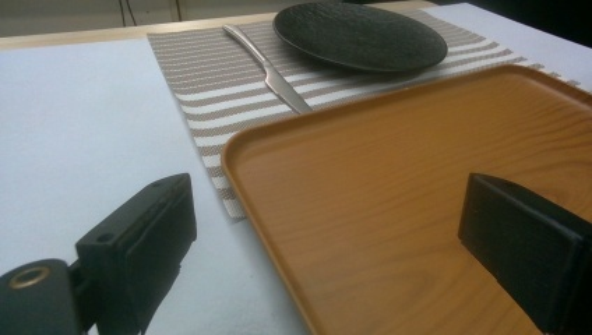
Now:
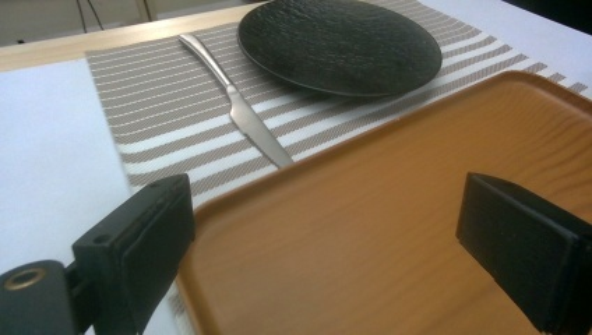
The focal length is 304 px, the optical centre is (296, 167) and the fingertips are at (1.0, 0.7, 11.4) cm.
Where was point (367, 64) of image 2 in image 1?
[382, 54]
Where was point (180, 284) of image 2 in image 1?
[230, 175]
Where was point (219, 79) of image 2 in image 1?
[257, 57]
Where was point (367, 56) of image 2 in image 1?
[382, 48]
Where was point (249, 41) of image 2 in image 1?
[283, 30]
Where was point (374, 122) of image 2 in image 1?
[387, 92]
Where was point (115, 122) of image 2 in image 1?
[173, 80]
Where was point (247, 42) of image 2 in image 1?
[282, 30]
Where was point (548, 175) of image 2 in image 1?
[542, 146]
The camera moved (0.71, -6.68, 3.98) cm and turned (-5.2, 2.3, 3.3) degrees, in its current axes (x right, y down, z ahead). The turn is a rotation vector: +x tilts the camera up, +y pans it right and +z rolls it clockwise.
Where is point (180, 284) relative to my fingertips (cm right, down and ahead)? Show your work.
Same point in image 1: (230, 175)
Lens distortion: small
With the camera's turn undone = (230, 175) rotated by (5.2, -2.3, -3.3) degrees = (217, 152)
Disparity in y = 152 - 284 = -132 px
Pixels from centre = 152 - 167 = -15 px
Depth = (focal length * move down - pixels from centre * move ahead) / disparity = (304 * (-6.68) - (-15) * 3.98) / (-132) = (-2030.72 - (-59.7)) / (-132) = -1971.02 / (-132) = 14.9 cm
Right of the camera = (x - centre x) * depth / focal length = (180 - 296) * 14.9 / 304 = -5.7 cm
Down from the camera = (y - centre y) * depth / focal length = (284 - 167) * 14.9 / 304 = 5.7 cm
Offset = (right, down, depth) - fingertips = (-5.7, 5.7, 14.9) - (1.0, 0.7, 11.4) = (-6.7, 5.0, 3.5) cm
If I closed now, would that point be between the fingertips? no
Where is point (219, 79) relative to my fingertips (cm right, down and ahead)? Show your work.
Same point in image 1: (257, 57)
Lens distortion: small
With the camera's turn undone = (257, 57) rotated by (5.2, -2.3, -3.3) degrees = (235, 27)
Disparity in y = 27 - 79 = -52 px
Pixels from centre = 27 - 167 = -140 px
Depth = (focal length * move down - pixels from centre * move ahead) / disparity = (304 * (-6.68) - (-140) * 3.98) / (-52) = (-2030.72 - (-557.2)) / (-52) = -1473.52 / (-52) = 28.3 cm
Right of the camera = (x - centre x) * depth / focal length = (219 - 296) * 28.3 / 304 = -7.2 cm
Down from the camera = (y - centre y) * depth / focal length = (79 - 167) * 28.3 / 304 = -8.2 cm
Offset = (right, down, depth) - fingertips = (-7.2, -8.2, 28.3) - (1.0, 0.7, 11.4) = (-8.2, -8.9, 16.9) cm
If I closed now, would that point be between the fingertips? no
